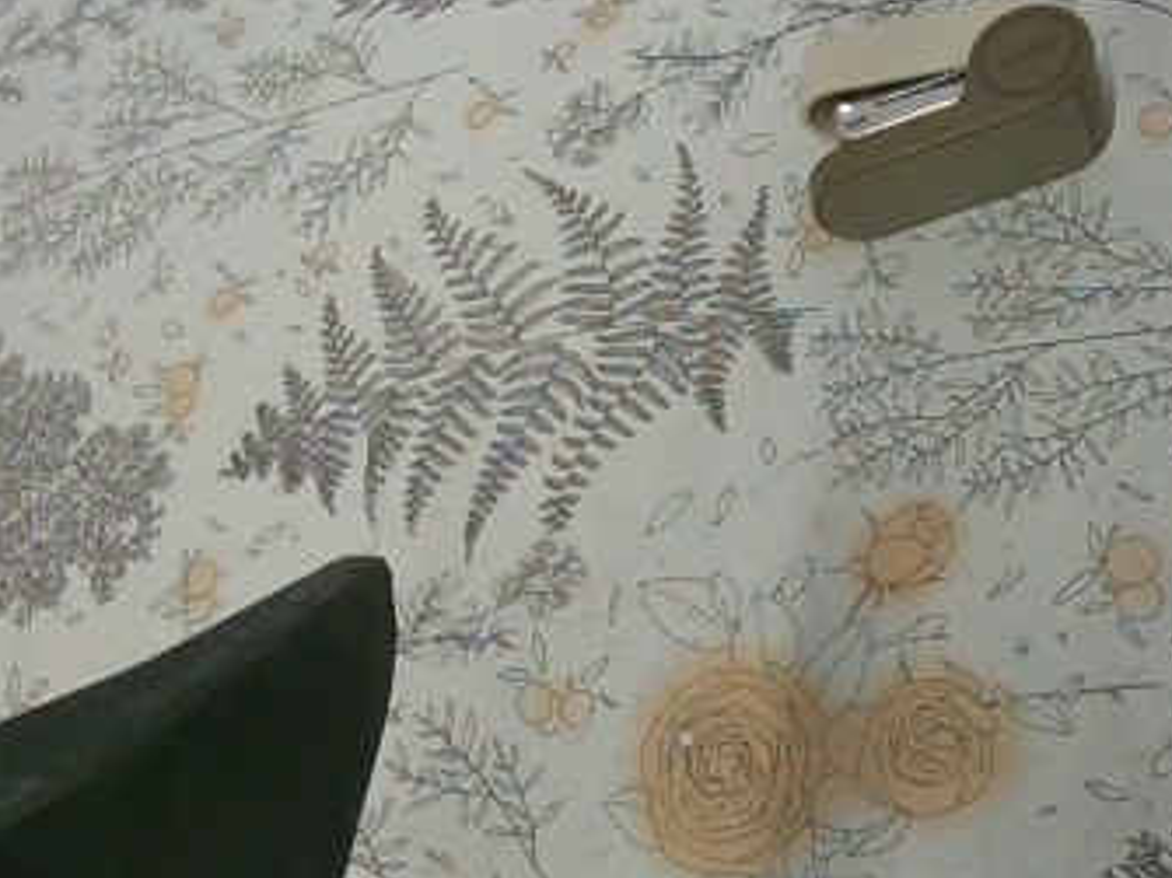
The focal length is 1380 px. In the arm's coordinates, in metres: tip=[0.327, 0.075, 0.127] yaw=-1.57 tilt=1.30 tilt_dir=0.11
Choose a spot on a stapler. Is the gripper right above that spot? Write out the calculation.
Stapler: at (960, 110)
Going straight down, the gripper lands at: (1027, 767)
Error right in the image: about 0.001 m
Error up in the image: about 0.127 m
Image right, in the arm's axes = (cos(yaw), sin(yaw)) = (cos(-1.57), sin(-1.57)) = (0.001, -1.000)
Image up, in the arm's axes = (-sin(yaw), cos(yaw)) = (1.000, 0.001)
Move = error right * image right + error up * image up = 0.001 * (0.001, -1.000) + 0.127 * (1.000, 0.001) = (0.127, -0.001) m
Target = tip + move = (0.327, 0.075) + (0.127, -0.001) = (0.454, 0.074) m
Length of the move = sqrt(0.127^2 + (-0.001)^2) = 0.127 m
Lined up (within 0.02 m)? 0.127 >= 0.02, so no
